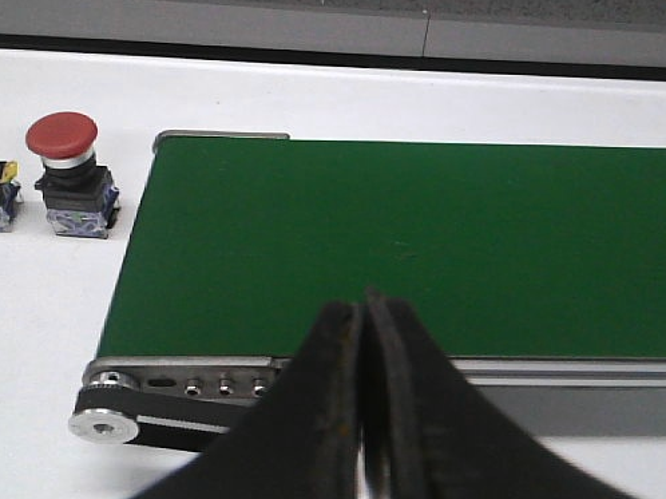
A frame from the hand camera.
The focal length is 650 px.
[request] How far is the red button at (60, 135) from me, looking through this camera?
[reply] About 379mm.
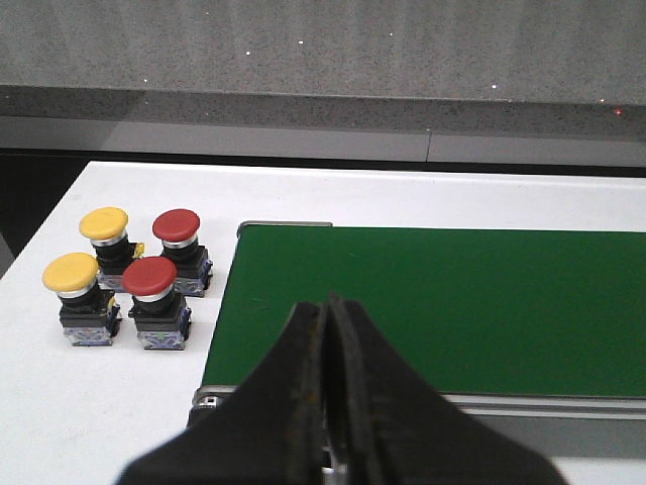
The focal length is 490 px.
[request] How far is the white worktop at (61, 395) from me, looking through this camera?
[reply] About 370mm.
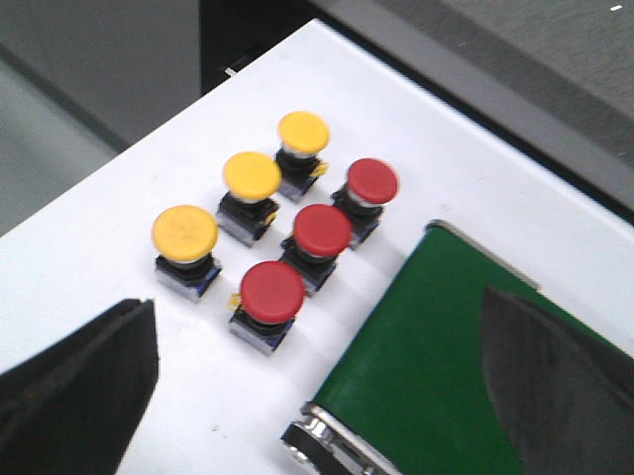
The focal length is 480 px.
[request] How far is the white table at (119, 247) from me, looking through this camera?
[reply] About 353mm.
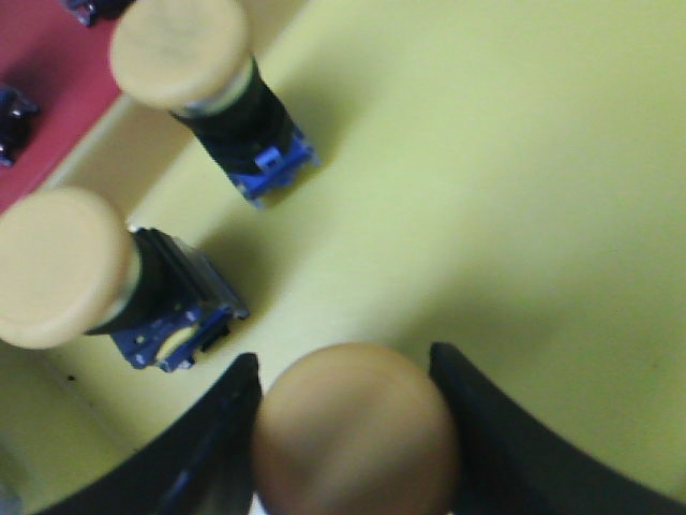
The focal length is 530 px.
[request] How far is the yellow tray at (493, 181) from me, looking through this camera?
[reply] About 185mm.
